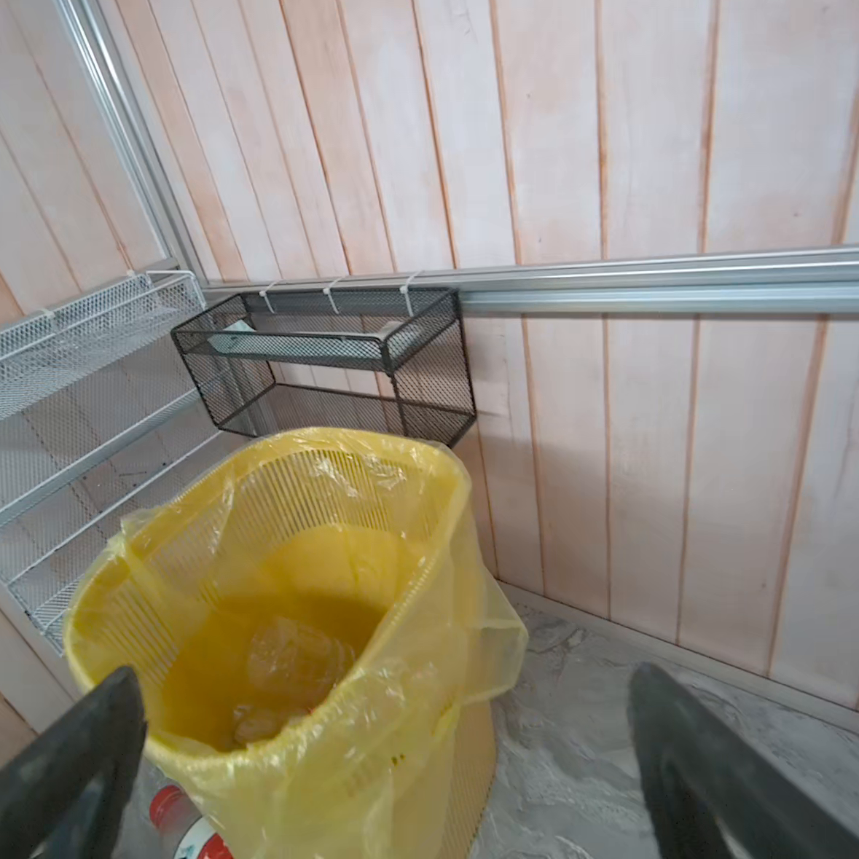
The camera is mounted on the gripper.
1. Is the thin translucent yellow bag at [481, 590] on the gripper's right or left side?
right
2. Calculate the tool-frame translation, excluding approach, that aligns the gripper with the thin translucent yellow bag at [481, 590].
2.8 in right and 6.6 in down
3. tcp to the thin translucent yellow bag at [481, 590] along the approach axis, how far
7.4 in
